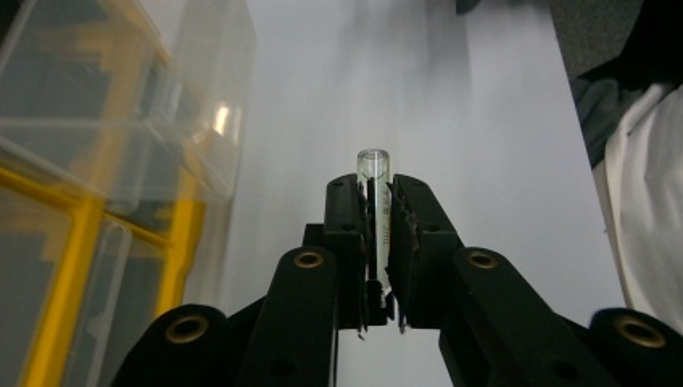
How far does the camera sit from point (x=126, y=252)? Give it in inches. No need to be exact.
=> 8 in.
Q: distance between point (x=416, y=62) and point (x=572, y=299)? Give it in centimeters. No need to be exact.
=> 25 cm.
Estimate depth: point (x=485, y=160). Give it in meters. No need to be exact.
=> 0.31 m.
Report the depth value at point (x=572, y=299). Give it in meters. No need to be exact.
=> 0.26 m.
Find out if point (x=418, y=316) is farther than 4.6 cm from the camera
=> Yes.
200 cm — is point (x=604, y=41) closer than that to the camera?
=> Yes.
